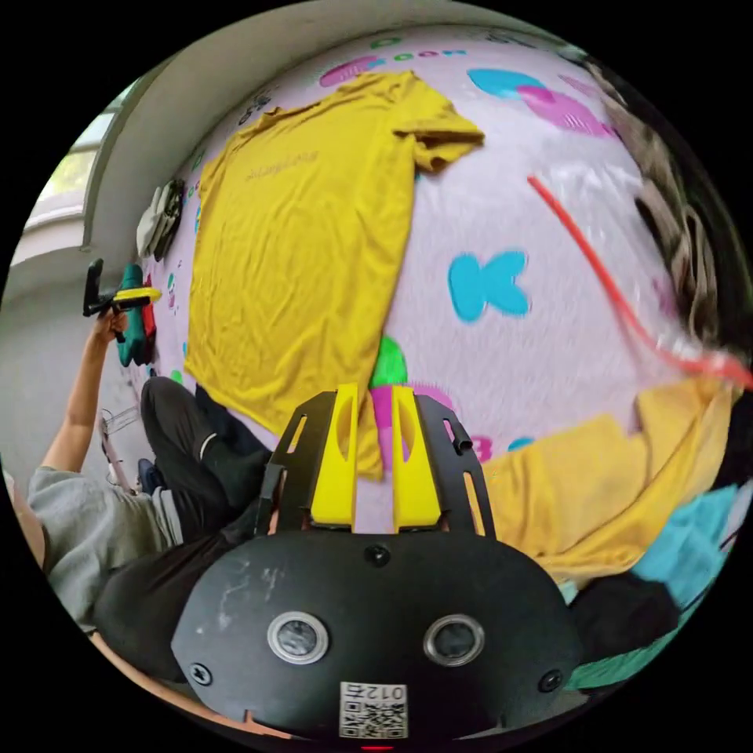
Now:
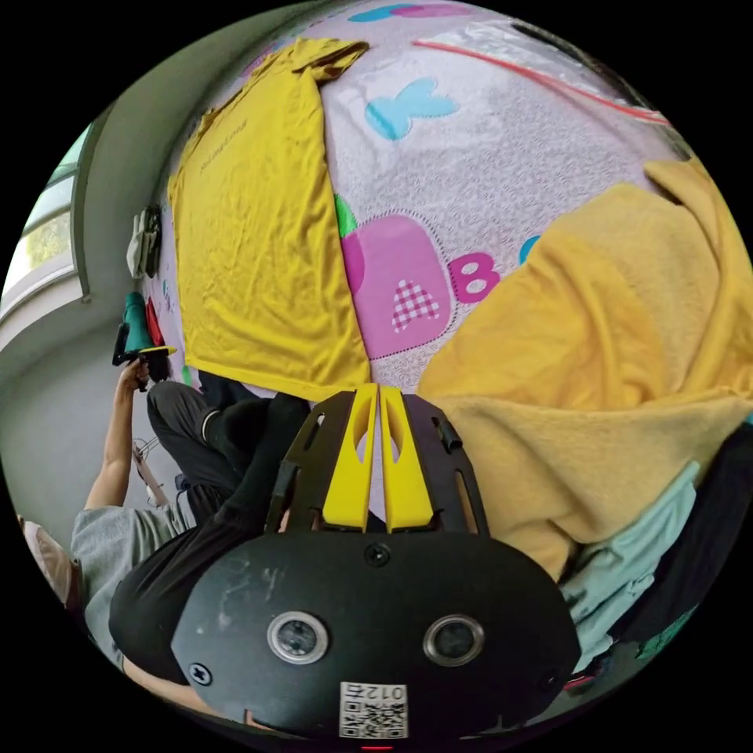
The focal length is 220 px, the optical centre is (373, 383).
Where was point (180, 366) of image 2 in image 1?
[173, 366]
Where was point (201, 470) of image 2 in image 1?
[191, 480]
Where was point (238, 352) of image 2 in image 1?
[257, 401]
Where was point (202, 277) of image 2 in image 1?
[226, 306]
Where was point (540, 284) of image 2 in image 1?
[511, 475]
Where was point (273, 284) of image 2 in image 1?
[314, 374]
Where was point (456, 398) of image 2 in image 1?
hidden
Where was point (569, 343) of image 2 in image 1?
[508, 518]
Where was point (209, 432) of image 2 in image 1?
[208, 454]
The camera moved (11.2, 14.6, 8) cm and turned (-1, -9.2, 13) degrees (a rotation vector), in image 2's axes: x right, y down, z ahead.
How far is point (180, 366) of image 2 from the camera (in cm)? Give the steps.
Match in image 1: (173, 366)
Lens distortion: too large to triangulate
Depth: about 73.0 cm
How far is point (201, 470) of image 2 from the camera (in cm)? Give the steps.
Match in image 1: (191, 480)
Lens distortion: too large to triangulate
Depth: about 49.8 cm
